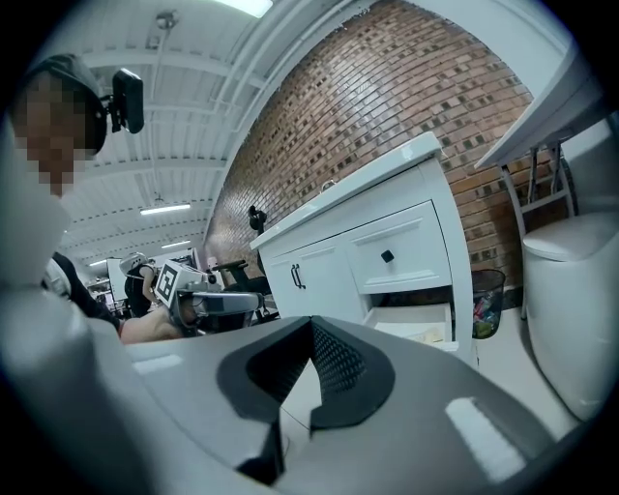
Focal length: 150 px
The spot at pixel x=258, y=178 appears at a camera distance of 1.64 m.
From the lens, the spot at pixel x=215, y=147 is about 2.11 m away.
The straight-line distance between the spot at pixel x=211, y=131 and the spot at pixel x=258, y=178 is 1.45 m.
The range from the camera to the spot at pixel x=211, y=131 is 1.74 m.
The distance between the lens and the spot at pixel x=205, y=162 is 2.29 m.
From the spot at pixel x=178, y=220 to the spot at pixel x=205, y=162 it is 2.10 m.
The spot at pixel x=192, y=206 and the spot at pixel x=215, y=147 sit about 1.95 m from each other.
The range from the camera to the spot at pixel x=395, y=205 is 0.35 m.
